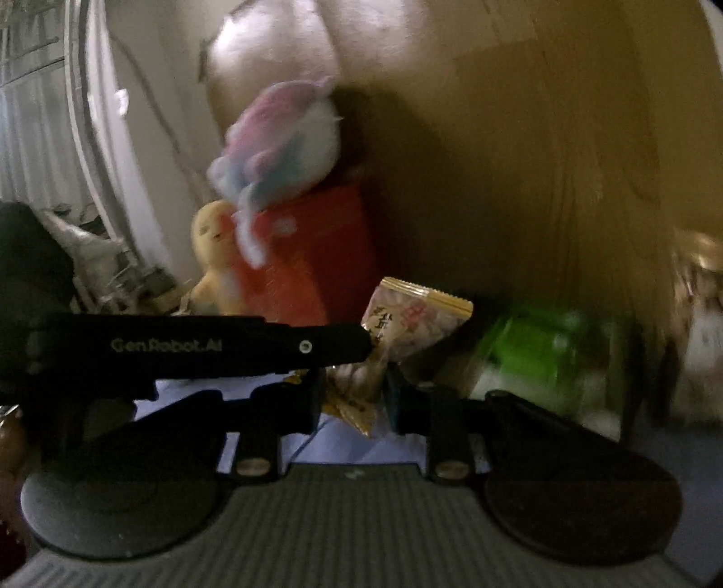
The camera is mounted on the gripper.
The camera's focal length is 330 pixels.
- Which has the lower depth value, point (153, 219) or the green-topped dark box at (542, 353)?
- the green-topped dark box at (542, 353)
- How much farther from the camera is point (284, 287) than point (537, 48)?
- 19.1 cm
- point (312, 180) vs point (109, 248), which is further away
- point (109, 248)
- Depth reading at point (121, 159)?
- 67.1 cm
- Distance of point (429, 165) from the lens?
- 32.8 cm
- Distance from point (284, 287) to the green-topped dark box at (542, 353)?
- 28.2 cm
